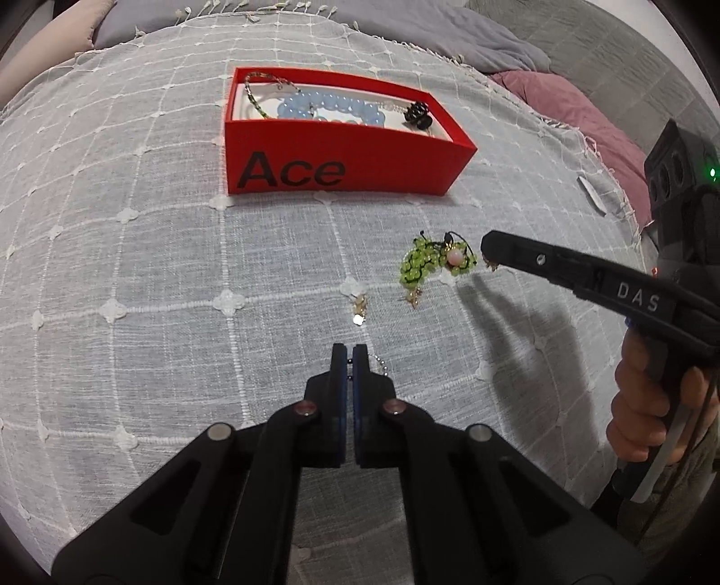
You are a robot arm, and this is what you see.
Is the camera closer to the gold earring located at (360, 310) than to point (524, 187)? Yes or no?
yes
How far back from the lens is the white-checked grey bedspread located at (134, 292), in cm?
12.3 cm
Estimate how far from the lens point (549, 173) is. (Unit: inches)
14.0 in
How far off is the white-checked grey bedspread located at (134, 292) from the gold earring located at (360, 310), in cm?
13.3 cm
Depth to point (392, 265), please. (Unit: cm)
17.9 cm
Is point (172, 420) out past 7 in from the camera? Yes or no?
no
